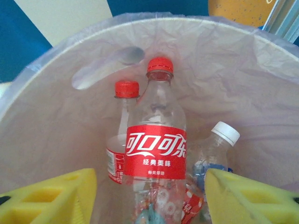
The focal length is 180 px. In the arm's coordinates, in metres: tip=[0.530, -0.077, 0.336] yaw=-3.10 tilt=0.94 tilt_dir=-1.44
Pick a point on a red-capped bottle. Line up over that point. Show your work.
Red-capped bottle: pixel (156, 149)
Where the gripper would land: (161, 188)
Gap right in the image ≈ -0.003 m
Gap up in the image ≈ 0.032 m
Image right, in the arm's axes = (cos(yaw), sin(yaw)) = (cos(-3.10), sin(-3.10)) = (-0.999, -0.042)
Image up, in the arm's axes = (-sin(yaw), cos(yaw)) = (0.042, -0.999)
Move = gap right · image right + gap up · image up = -0.003 · (-0.999, -0.042) + 0.032 · (0.042, -0.999) = (0.004, -0.032) m
Goal = tip + move = (0.530, -0.077) + (0.004, -0.032) = (0.534, -0.109) m
Distance to move = √(0.004² + (-0.032)²) = 0.032 m
Already lined up (within 0.02 m)? 0.032 ≥ 0.02, so no
